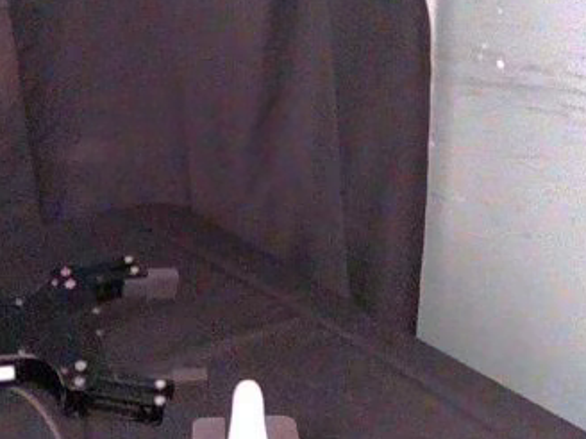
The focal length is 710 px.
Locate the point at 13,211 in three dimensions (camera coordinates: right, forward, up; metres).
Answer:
(-0.335, 0.811, 0.009)

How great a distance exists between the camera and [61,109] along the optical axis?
2.619 feet

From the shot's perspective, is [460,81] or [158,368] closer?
[158,368]

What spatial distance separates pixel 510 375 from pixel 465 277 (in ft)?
0.432

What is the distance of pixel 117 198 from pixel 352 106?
32.3cm

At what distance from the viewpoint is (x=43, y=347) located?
0.367 m

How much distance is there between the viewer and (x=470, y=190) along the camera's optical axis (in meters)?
0.916

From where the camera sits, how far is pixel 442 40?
2.931ft

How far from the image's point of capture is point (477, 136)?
88.9 centimetres

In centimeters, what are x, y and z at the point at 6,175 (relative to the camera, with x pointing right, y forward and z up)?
(-33.6, 78.9, 5.1)

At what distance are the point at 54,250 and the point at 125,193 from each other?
144 millimetres

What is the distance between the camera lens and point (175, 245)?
2.597 feet

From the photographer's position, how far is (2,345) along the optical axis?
1.187 feet

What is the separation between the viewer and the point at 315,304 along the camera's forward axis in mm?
664

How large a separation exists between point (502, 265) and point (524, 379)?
145 mm

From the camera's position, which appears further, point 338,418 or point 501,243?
point 501,243

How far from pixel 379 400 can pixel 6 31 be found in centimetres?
54.1

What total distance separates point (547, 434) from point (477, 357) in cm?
48.1

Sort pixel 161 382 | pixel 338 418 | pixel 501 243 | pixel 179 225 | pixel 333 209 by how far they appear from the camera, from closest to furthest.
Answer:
pixel 161 382
pixel 338 418
pixel 179 225
pixel 501 243
pixel 333 209

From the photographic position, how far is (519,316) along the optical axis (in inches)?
35.76

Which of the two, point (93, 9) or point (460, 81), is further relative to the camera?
point (460, 81)

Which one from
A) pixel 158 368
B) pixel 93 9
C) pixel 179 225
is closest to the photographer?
pixel 158 368

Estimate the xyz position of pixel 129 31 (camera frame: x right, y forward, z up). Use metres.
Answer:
(-0.191, 0.799, 0.222)
